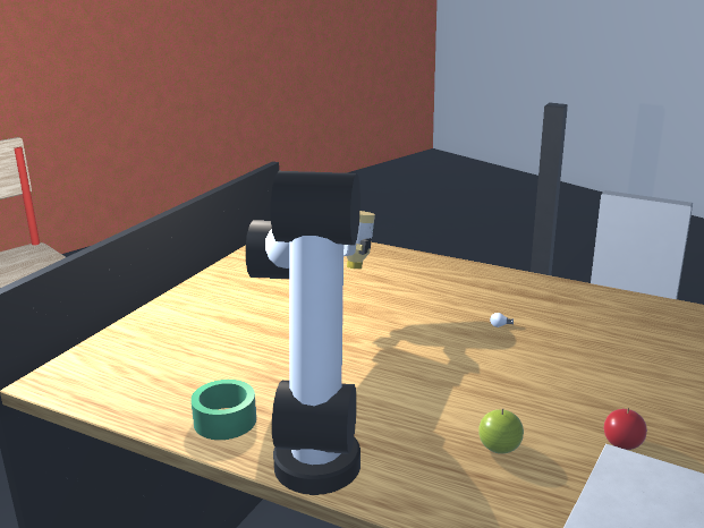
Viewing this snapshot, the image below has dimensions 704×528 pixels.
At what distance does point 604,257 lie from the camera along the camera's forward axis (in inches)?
111.71

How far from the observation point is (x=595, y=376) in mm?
1397

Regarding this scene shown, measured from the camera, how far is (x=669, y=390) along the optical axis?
135.3 cm

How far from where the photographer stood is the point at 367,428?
1.267 m

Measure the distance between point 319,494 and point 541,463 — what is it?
0.336 m

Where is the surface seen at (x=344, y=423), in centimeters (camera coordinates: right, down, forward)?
(-1.1, 21.9, 108.9)

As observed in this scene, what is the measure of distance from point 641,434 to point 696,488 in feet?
0.376

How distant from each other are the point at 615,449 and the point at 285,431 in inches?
19.40

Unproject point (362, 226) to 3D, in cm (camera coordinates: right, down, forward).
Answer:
(1.9, -7.1, 148.0)

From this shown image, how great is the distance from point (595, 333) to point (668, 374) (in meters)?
0.176

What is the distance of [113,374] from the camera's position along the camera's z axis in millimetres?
1431

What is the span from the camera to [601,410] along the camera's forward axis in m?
1.301

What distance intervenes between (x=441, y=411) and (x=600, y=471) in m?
0.281

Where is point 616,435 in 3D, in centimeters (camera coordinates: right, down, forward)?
(39.8, 25.9, 118.3)

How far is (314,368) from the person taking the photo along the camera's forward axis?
1088 millimetres

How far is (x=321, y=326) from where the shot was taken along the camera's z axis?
1077 mm

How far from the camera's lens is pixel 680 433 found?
1.241 meters
